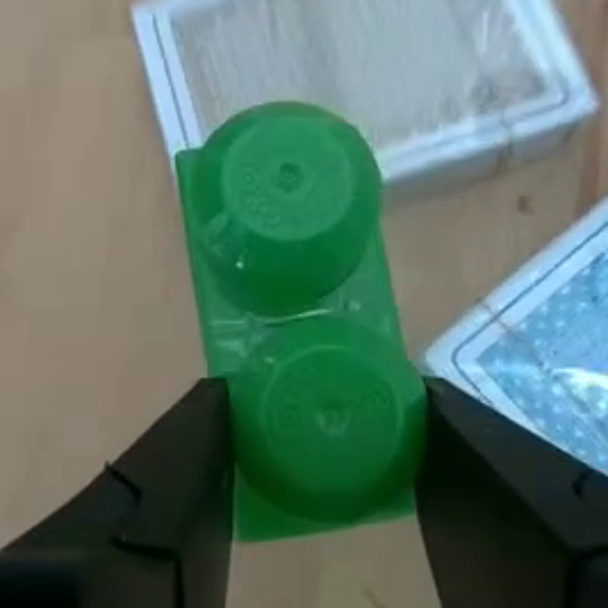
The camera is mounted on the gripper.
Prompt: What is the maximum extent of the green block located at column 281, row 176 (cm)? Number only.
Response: 5.7

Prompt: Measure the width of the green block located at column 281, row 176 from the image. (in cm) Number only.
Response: 2.8

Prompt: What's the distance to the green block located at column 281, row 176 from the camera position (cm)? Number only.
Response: 10.0

